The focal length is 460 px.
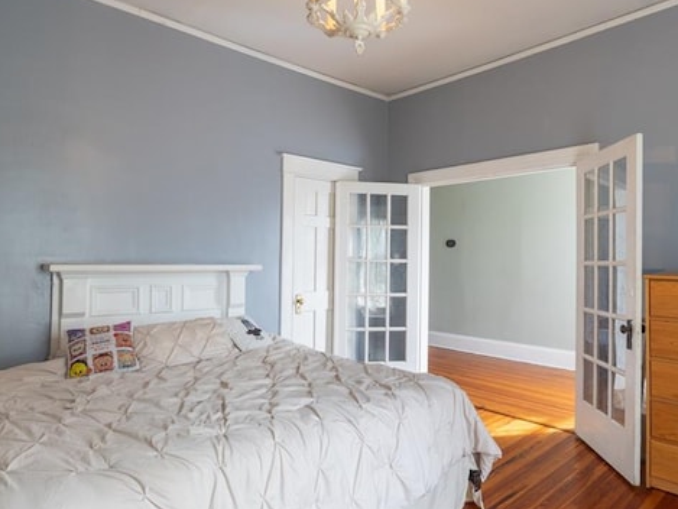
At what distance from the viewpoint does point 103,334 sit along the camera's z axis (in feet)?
8.37

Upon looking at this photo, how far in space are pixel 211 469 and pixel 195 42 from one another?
9.91 ft

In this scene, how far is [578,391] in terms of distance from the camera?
308cm

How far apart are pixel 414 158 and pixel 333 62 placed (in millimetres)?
1120

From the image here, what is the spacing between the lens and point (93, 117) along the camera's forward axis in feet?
9.74

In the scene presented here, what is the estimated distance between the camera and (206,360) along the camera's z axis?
8.63ft

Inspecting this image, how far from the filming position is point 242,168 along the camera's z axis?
11.8 ft

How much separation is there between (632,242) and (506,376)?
109 inches

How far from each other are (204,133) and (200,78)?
385 millimetres

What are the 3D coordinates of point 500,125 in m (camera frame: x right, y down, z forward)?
(1.30, -1.03, 3.60)

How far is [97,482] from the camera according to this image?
121cm

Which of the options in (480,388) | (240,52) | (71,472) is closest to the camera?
(71,472)

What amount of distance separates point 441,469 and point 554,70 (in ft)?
9.38

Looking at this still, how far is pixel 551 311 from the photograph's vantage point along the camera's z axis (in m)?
5.21

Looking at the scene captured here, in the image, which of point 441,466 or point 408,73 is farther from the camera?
point 408,73

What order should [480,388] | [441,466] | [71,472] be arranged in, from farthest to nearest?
[480,388] > [441,466] > [71,472]

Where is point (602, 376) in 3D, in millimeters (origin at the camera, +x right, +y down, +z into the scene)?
(1670, 775, 2748)

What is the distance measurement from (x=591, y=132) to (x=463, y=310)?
3.53 meters

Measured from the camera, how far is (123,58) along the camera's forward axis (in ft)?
10.2

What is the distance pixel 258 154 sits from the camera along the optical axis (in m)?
3.69

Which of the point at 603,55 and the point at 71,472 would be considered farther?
the point at 603,55

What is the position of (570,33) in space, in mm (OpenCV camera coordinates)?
(1623, -1542, 3128)

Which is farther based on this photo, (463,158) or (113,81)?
(463,158)
